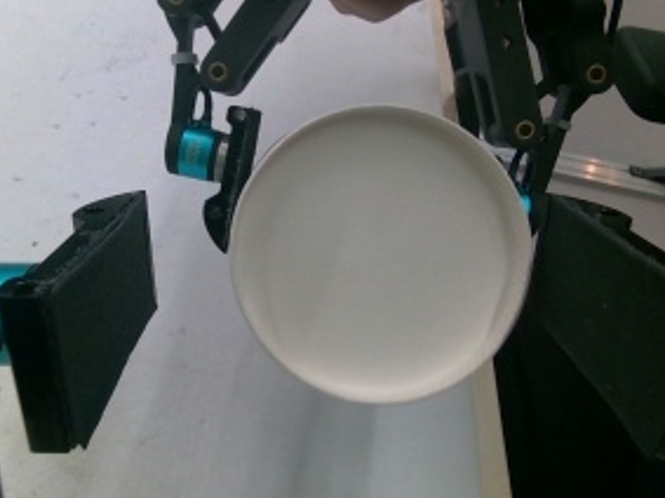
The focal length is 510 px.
Guess how far the cup at <379, 252> is from the lens. I need it in cm.

About 10 centimeters

Estimate the cup at <379, 252>'s real width, not how big it looks in the image. I need it in cm.

About 6 centimeters

